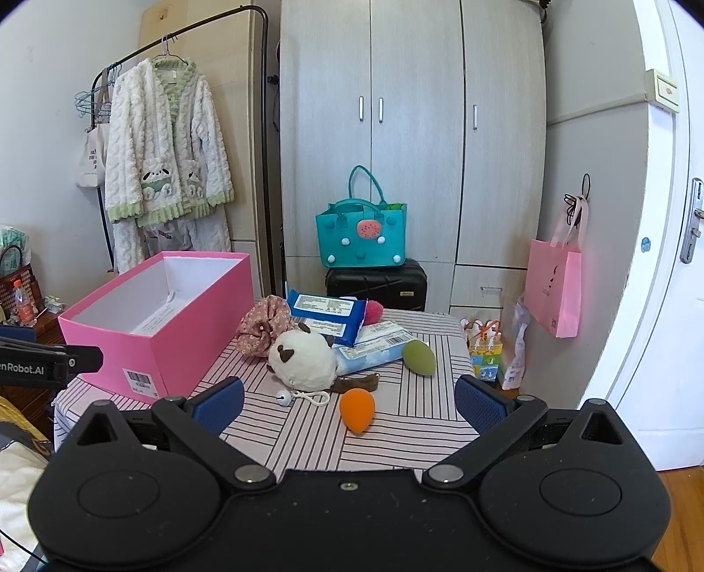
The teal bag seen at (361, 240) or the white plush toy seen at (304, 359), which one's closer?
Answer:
Looks like the white plush toy.
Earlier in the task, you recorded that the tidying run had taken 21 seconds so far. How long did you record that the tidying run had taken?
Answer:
I recorded that it had taken 21 seconds.
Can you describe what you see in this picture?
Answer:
I see a room with a striped table holding a pink box, a plush toy, packs and small colourful items, with a wardrobe, bags and a fluffy jacket on a rack behind it and black gripper parts in front.
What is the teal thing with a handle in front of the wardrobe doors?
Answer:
It is a teal handbag decorated with round spots.
